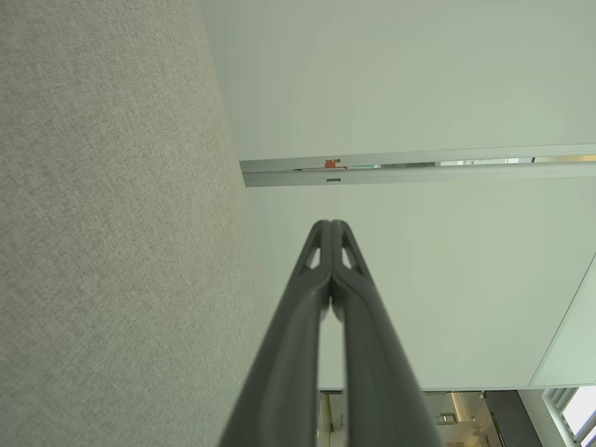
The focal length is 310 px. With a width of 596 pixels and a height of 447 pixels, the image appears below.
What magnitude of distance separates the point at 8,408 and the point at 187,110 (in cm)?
24.1

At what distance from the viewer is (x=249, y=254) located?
452 millimetres

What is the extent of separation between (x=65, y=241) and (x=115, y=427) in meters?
0.12

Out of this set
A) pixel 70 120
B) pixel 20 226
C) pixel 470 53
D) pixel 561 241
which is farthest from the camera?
pixel 561 241

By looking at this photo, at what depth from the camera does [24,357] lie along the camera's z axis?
0.15 meters

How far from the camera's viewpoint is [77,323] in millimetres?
173

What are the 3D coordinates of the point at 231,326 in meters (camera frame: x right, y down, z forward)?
(-0.077, 0.121, 0.366)

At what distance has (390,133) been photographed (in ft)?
2.23

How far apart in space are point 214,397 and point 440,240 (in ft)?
2.33

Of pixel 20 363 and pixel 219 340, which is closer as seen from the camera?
pixel 20 363

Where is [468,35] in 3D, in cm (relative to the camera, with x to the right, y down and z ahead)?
(33.4, -37.1, 55.1)

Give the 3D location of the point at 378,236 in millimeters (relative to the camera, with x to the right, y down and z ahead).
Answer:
(227, 35, 841)

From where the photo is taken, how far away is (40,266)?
0.503 feet

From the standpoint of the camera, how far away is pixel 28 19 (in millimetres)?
145

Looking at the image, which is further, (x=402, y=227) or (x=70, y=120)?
(x=402, y=227)

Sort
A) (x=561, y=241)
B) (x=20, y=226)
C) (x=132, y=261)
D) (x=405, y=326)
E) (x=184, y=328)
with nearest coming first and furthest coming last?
(x=20, y=226) < (x=132, y=261) < (x=184, y=328) < (x=561, y=241) < (x=405, y=326)

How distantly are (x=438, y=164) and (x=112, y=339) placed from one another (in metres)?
0.72

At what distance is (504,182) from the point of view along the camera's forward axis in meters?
0.71

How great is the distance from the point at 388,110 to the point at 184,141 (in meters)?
0.51

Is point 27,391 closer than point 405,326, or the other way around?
point 27,391

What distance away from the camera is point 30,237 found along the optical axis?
0.15 metres

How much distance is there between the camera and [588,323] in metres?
0.92

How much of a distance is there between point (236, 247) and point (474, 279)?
2.610 feet
